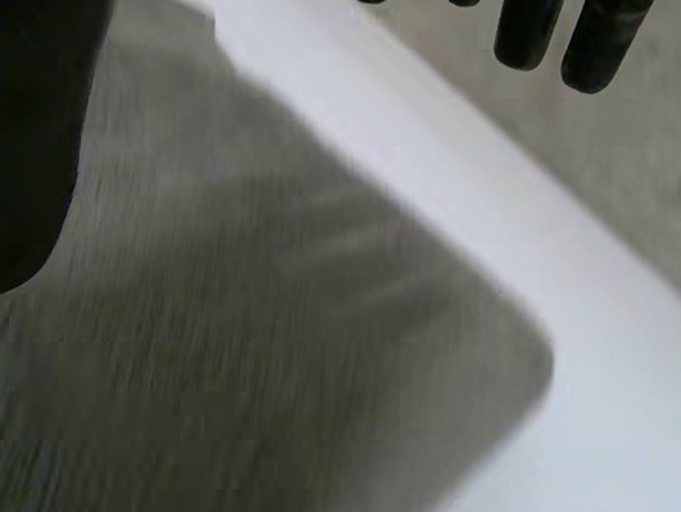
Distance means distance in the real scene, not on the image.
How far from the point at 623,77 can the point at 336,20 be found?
293mm

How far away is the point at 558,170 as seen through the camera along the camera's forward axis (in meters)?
0.610

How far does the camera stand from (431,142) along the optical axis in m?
0.549

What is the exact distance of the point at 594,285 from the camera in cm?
49.9

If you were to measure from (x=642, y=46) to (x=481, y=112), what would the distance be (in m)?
0.166

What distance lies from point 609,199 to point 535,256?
155mm

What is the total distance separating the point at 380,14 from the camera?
27.24 inches

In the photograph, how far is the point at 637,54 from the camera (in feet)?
1.795

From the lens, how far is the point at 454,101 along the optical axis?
631 mm

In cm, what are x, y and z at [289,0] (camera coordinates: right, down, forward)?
(-5.4, -26.9, 61.7)

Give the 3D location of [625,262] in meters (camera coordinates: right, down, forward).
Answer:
(0.265, 0.005, 0.557)

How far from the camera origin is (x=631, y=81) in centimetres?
55.5

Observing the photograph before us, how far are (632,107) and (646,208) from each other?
0.097 m

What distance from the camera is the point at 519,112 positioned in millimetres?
623

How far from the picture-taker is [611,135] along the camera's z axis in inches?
22.65

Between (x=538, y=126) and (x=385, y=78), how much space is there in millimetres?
167

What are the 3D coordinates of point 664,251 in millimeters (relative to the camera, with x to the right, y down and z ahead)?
(309, -5, 567)

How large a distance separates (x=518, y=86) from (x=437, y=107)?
0.092 meters
